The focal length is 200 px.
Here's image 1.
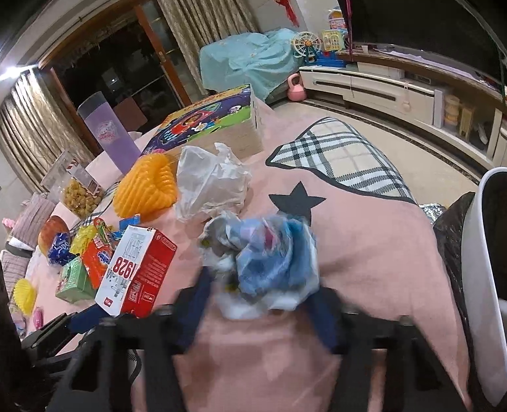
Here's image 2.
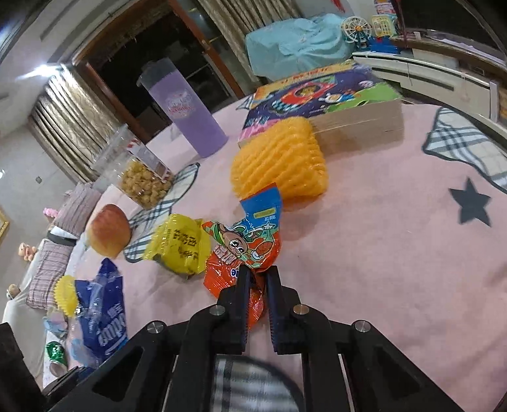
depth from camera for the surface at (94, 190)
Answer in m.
approx. 1.81m
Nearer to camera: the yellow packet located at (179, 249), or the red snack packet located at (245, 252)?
the red snack packet
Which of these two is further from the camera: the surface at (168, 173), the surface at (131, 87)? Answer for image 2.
the surface at (131, 87)
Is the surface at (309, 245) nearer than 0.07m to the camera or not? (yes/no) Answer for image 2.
no
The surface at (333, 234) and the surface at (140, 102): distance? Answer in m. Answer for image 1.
approx. 3.86m
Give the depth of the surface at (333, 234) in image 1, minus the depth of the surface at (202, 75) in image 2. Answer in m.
-2.75m
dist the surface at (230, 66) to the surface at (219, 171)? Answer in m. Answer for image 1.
approx. 1.84m
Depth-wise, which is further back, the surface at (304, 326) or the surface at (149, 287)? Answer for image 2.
the surface at (149, 287)
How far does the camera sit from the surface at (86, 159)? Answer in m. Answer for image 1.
approx. 1.80m
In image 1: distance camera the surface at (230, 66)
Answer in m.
approx. 1.50m
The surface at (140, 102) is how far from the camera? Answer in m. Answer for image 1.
approx. 2.83m
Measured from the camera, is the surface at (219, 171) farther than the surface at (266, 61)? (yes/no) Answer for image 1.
no
